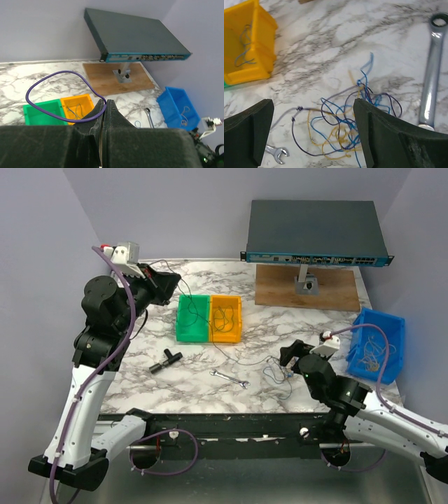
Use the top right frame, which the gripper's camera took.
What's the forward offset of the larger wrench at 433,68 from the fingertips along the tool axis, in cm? 9.6cm
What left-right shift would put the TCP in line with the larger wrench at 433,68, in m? 0.186m right
